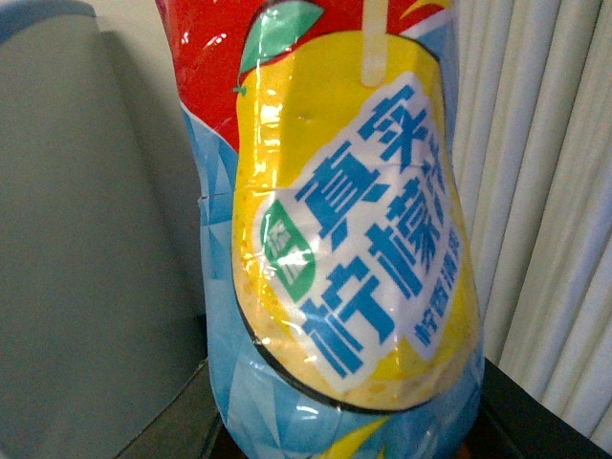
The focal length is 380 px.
### Compute the depth of point (300, 185) in camera coordinates. Use centimetres.
6.1 cm.

### At what distance from the camera does point (351, 62) appear (centimetres)?
6.1 cm.

### Work out how far point (209, 17) is from the camera's viewpoint. Use centimetres.
6.2 cm.

### Estimate the camera's range to point (228, 341). Use centimetres.
6.3 cm.

